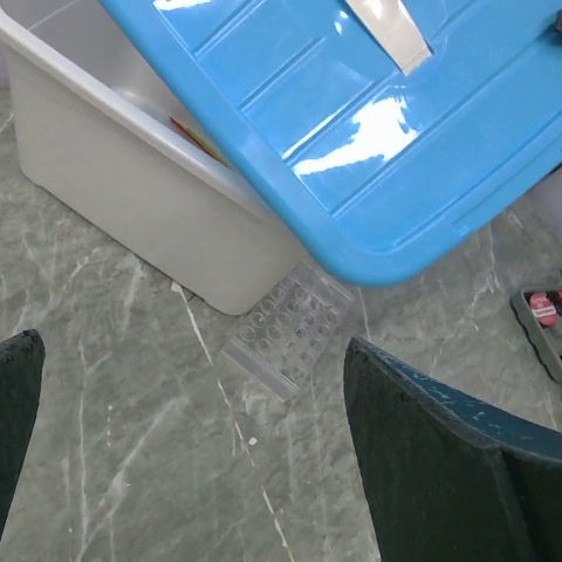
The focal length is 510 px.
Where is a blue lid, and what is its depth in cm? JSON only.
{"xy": [382, 155], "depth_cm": 28.7}
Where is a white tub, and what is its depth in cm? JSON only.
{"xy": [172, 204], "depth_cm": 40.7}
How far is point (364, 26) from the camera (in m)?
0.280
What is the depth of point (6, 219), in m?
0.474
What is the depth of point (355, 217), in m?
0.288
